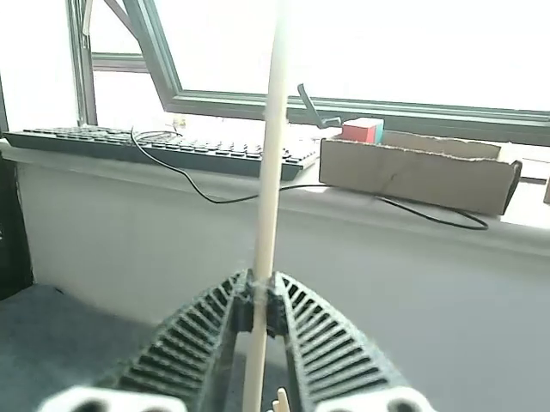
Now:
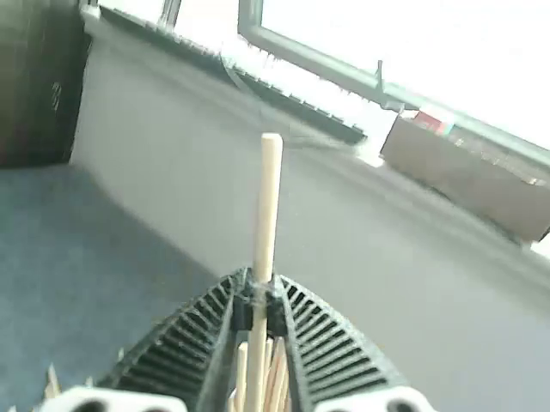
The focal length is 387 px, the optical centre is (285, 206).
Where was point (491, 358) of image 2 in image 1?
[507, 341]
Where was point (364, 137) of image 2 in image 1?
[301, 168]
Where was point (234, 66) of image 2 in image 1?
[152, 144]
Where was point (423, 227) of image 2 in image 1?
[388, 235]
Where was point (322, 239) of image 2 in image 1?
[300, 280]
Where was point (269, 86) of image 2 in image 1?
[192, 150]
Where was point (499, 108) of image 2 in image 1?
[427, 87]
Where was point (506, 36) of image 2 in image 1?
[406, 21]
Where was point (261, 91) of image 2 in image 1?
[186, 159]
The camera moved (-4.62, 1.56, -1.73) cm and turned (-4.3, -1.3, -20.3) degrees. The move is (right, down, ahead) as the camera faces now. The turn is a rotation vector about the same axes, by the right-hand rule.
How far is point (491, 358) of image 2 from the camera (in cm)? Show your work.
Same point in image 1: (507, 341)
Lens distortion: small
Without the rotation = (507, 341) rotated by (4.3, 1.3, 20.3) degrees = (457, 379)
Shift in x = 457 - 491 = -34 px
Pixels from centre = 457 - 285 = 172 px
Depth = (focal length * move right - pixels from centre * move ahead) / shift = (387 * (-4.62) - 172 * (-1.73)) / (-34) = (-1787.94 - (-297.56)) / (-34) = -1490.38 / (-34) = 43.8 cm
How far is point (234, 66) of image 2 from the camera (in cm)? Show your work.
Same point in image 1: (152, 144)
Lens distortion: small
Without the rotation = (152, 144) rotated by (4.3, 1.3, 20.3) degrees = (194, 73)
Shift in x = 194 - 234 = -40 px
Pixels from centre = 194 - 285 = -91 px
Depth = (focal length * move right - pixels from centre * move ahead) / shift = (387 * (-4.62) - (-91) * (-1.73)) / (-40) = (-1787.94 - 157.43) / (-40) = -1945.37 / (-40) = 48.6 cm
